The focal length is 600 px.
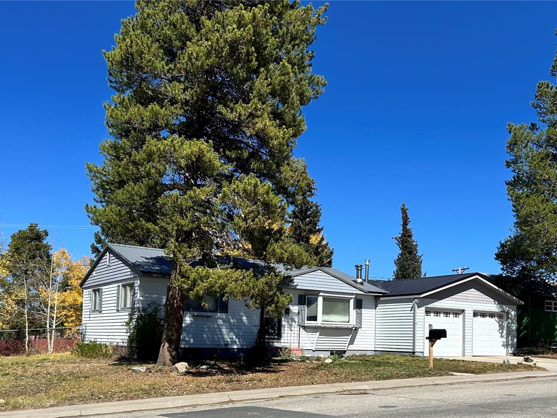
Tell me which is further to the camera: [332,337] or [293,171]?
[332,337]

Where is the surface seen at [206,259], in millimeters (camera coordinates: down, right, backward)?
(1509, -2161, -18052)

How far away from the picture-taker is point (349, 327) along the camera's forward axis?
88.3ft

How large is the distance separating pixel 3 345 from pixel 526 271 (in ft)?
92.6

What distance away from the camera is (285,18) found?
18.4 meters

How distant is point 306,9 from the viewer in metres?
18.8

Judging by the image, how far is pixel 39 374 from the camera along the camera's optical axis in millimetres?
19187

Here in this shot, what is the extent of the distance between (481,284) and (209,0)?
18.3m

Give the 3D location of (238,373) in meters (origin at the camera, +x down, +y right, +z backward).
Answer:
(5.16, -1.26, -18.85)

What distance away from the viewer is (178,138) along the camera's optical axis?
55.1 ft

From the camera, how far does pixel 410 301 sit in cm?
2683

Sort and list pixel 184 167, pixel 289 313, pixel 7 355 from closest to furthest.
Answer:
pixel 184 167, pixel 289 313, pixel 7 355

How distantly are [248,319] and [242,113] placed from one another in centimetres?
1091

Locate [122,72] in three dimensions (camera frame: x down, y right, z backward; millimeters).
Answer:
(-4029, -4614, -17883)

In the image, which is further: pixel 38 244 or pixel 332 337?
pixel 38 244

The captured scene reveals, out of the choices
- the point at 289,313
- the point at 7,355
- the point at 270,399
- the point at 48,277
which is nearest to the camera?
the point at 270,399

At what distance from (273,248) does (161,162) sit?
3931 millimetres

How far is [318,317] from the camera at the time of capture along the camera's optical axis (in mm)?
26154

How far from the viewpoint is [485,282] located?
92.0 ft

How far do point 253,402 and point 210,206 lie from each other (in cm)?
585

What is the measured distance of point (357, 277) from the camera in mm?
34067

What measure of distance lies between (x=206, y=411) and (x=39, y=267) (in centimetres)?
3209

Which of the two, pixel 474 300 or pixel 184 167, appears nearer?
pixel 184 167
